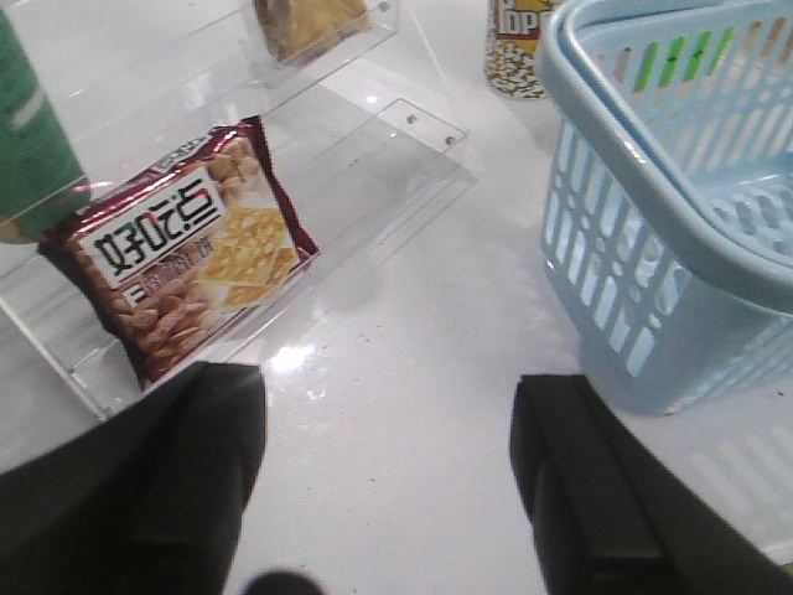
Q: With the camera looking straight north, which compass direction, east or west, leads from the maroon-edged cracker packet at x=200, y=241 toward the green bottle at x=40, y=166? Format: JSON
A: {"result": "west"}
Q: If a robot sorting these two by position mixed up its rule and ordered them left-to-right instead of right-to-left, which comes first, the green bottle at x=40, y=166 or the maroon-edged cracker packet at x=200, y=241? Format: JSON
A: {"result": "the green bottle"}
